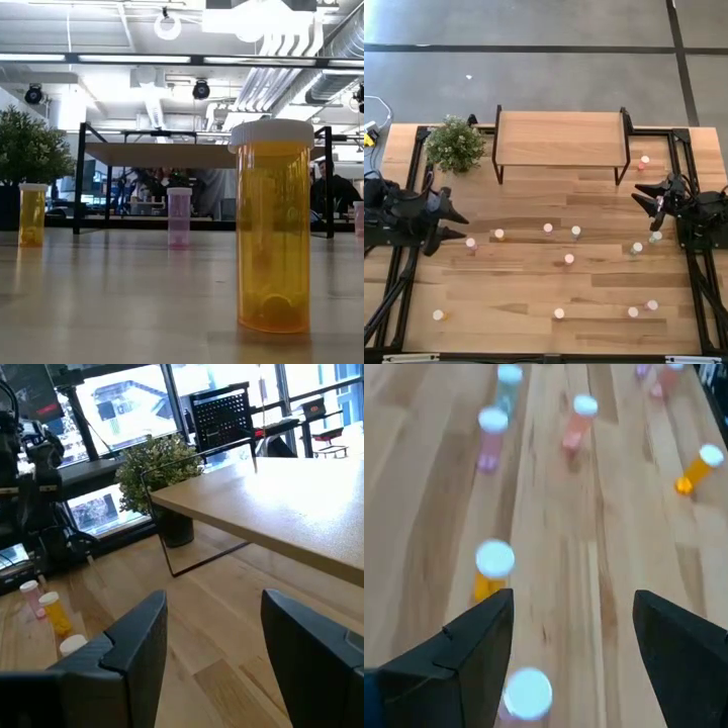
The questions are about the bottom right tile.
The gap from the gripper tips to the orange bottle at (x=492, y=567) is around thirteen centimetres.
